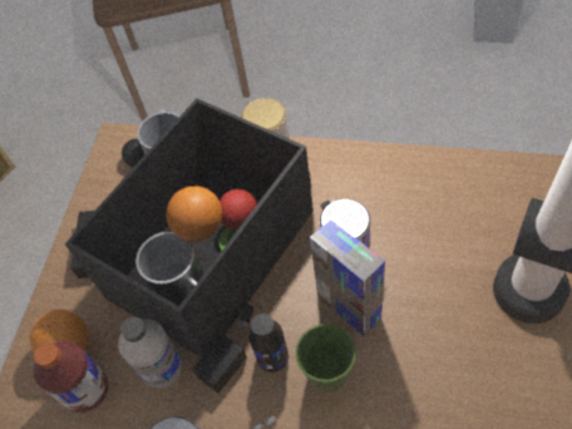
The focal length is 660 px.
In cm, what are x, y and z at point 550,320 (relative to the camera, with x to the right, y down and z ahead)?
(38.3, 15.4, 94.1)

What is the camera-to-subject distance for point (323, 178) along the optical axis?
1118mm

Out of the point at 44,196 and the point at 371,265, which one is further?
the point at 44,196

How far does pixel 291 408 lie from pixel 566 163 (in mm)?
492

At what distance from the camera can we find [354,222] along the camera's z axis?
935 mm

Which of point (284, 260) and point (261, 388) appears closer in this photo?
point (261, 388)

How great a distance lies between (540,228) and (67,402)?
2.159ft

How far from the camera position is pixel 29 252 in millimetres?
2131

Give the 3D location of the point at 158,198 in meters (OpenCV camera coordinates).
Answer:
(-0.200, -0.025, 1.032)

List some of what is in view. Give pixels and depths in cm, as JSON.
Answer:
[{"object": "box", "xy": [348, 276], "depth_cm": 84.0}, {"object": "ball", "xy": [132, 152], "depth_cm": 112.7}, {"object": "bottle", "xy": [70, 375], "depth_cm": 85.4}]

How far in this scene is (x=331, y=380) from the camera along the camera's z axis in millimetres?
842

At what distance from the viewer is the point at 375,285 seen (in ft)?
2.793

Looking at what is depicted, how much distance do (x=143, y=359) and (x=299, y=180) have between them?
337 millimetres

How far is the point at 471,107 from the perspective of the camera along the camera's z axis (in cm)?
228.5

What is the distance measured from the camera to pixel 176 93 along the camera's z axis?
2.458 m

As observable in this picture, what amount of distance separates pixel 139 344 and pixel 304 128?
155.1 cm

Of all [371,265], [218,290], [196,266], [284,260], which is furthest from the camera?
[284,260]

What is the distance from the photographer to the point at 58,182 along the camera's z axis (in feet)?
7.475
